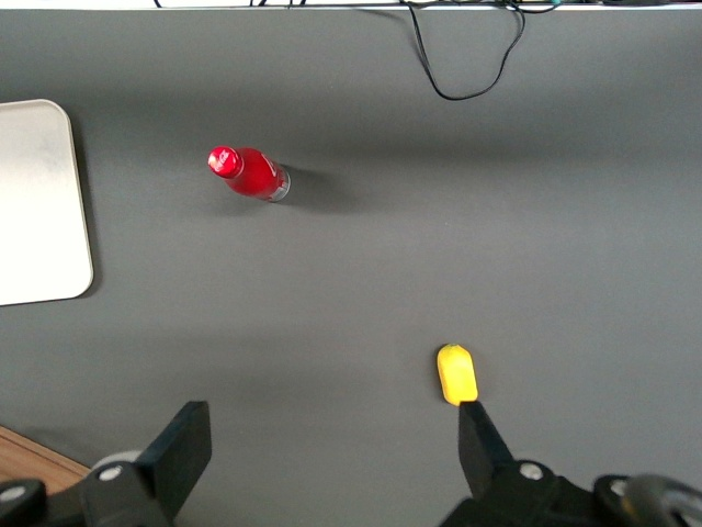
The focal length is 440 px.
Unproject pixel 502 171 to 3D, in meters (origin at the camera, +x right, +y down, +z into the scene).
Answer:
(0.199, -0.121, 0.597)

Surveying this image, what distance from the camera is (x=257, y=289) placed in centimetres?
61.5

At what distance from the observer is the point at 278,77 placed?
58.8 cm

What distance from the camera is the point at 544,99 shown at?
58.7 cm

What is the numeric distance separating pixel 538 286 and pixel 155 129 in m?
0.572

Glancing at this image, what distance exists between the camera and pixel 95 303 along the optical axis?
0.620 meters

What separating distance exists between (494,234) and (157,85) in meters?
0.501

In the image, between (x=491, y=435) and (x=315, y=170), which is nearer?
(x=491, y=435)

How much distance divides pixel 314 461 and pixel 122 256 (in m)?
0.403

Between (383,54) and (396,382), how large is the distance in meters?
0.453

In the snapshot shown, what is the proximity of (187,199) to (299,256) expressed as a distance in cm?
17.5

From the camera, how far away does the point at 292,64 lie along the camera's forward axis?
586mm

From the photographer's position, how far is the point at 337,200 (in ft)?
1.974

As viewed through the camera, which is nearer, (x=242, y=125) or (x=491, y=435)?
(x=491, y=435)

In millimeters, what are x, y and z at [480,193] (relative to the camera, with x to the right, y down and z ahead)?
(170, -92, 600)

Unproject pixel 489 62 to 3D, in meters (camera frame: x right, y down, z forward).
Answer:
(0.176, -0.265, 0.584)

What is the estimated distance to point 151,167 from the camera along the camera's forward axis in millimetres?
603

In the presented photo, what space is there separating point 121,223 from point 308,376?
33.9 cm

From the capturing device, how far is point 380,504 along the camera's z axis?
646mm

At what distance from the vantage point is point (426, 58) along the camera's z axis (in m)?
0.583

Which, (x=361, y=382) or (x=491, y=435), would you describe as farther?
(x=361, y=382)
